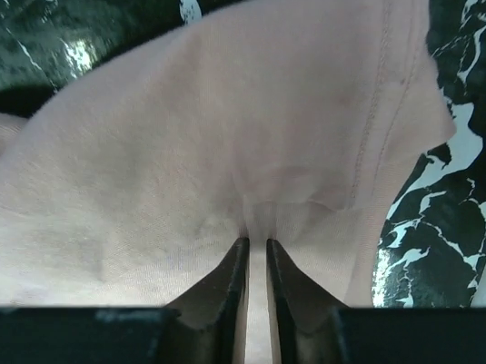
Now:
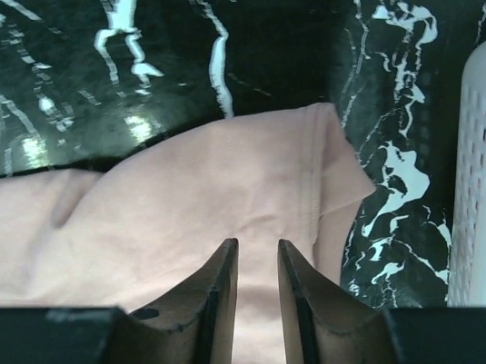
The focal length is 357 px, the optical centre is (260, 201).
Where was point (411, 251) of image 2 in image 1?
[440, 235]
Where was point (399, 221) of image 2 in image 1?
[432, 199]
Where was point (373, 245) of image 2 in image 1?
[395, 229]
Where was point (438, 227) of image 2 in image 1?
[480, 205]
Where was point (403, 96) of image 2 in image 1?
[474, 17]
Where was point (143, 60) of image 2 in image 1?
out of view
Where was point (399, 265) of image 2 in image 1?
[422, 251]
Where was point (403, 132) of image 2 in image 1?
[463, 74]
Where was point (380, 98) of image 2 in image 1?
[439, 19]
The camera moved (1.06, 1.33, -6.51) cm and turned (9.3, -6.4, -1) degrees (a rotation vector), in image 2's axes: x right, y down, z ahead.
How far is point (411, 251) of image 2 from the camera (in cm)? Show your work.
In image 1: (440, 235)
Lens distortion: small
With the camera's turn undone = (440, 235) rotated by (-9.3, 6.4, 1) degrees = (499, 303)
Shift in x = 499 - 411 = 88 px
Pixels from centre = 499 - 260 = 239 px
Depth = (focal length * move right - pixels from centre * move ahead) / shift = (357 * 1.06 - 239 * (-6.51)) / 88 = (378.42 - (-1555.89)) / 88 = 1934.31 / 88 = 22.0 cm
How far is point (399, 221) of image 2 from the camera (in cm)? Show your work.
In image 1: (432, 199)
Lens distortion: small
With the camera's turn undone = (432, 199) rotated by (-9.3, 6.4, 1) degrees = (487, 263)
Shift in x = 487 - 399 = 88 px
Pixels from centre = 487 - 260 = 227 px
Depth = (focal length * move right - pixels from centre * move ahead) / shift = (357 * 1.06 - 227 * (-6.51)) / 88 = (378.42 - (-1477.77)) / 88 = 1856.19 / 88 = 21.1 cm
